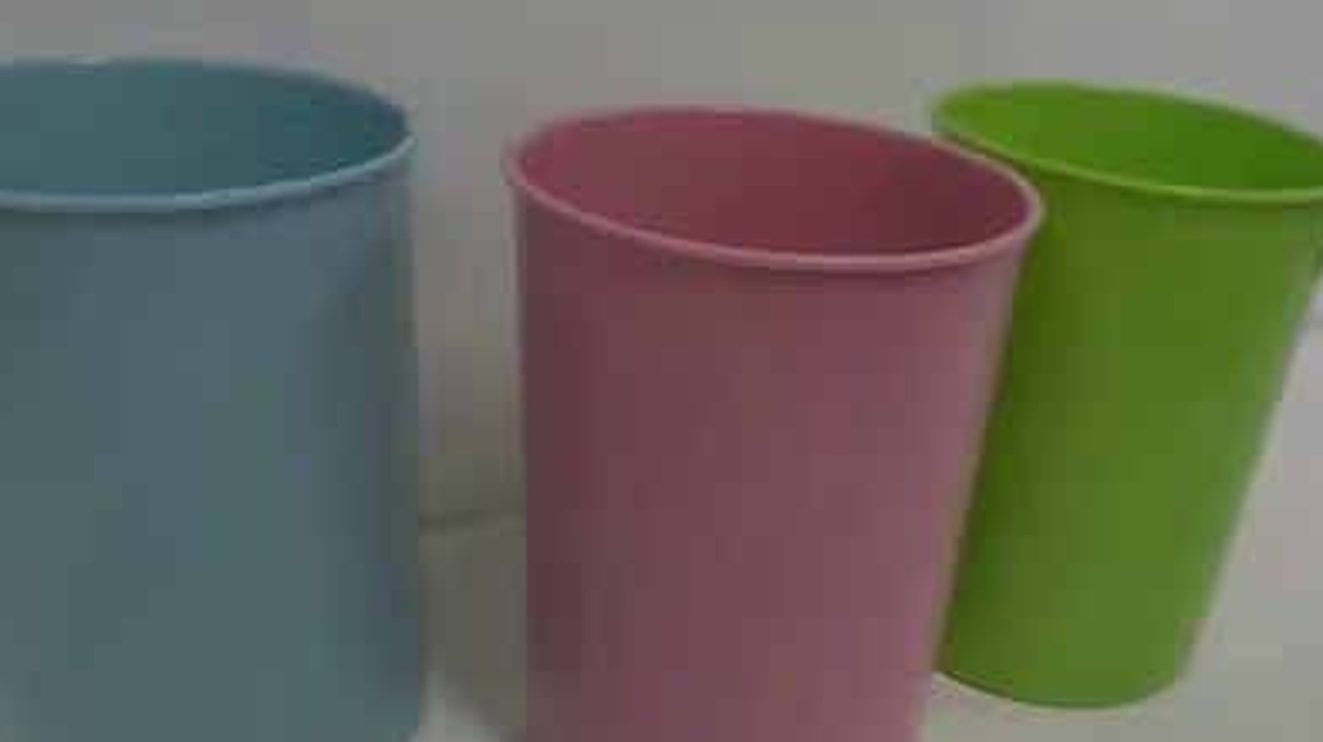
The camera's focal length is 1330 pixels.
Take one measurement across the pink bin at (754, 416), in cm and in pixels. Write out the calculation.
Real size ≈ 13.9 cm
Opposite edges: (528, 487), (966, 487)
Size in the image = 966 − 528 = 438 px
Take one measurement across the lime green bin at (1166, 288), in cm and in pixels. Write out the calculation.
Real size ≈ 25.9 cm
Opposite edges: (1145, 92), (1145, 693)
Size in the image = 693 − 92 = 601 px
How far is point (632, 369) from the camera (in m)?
0.365
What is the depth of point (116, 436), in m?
0.365
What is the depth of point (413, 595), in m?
0.478
